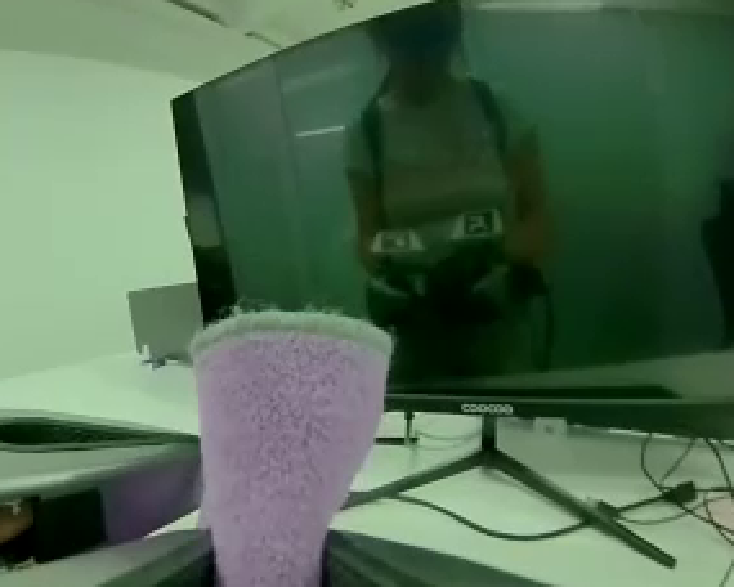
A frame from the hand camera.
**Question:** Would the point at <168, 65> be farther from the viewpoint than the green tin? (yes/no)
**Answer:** I can't spot any green tin.

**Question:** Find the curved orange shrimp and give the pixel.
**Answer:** I can't spot any curved orange shrimp.

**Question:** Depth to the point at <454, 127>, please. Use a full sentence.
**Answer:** The depth of the point at <454, 127> is 32.5 centimeters.

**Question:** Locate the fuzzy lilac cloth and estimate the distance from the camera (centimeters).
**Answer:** <287, 456>, 8.7 centimeters

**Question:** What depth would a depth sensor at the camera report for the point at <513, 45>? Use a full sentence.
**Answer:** Measured from the camera, the point at <513, 45> is 30.1 centimeters away.

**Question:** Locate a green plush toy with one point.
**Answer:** There isn't a green plush toy in this view.

